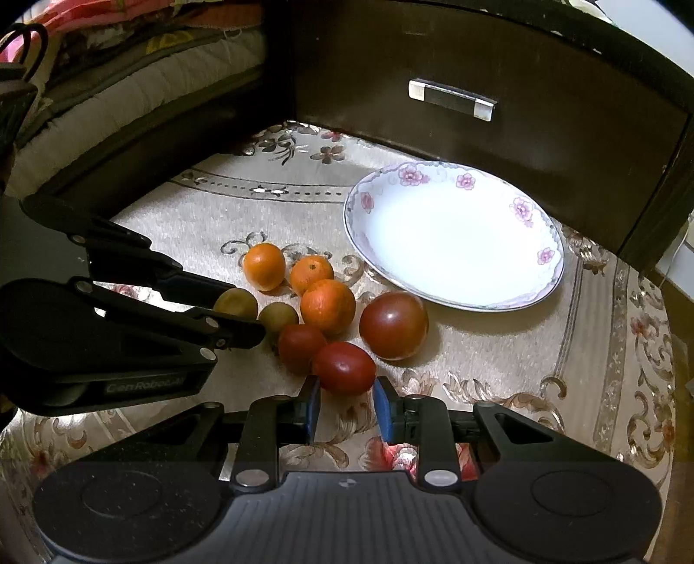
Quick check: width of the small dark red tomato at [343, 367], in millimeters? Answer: About 31 millimeters.
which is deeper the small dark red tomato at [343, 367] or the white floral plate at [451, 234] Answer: That's the white floral plate.
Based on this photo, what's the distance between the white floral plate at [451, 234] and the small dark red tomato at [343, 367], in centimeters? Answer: Close to 16.9 centimeters.
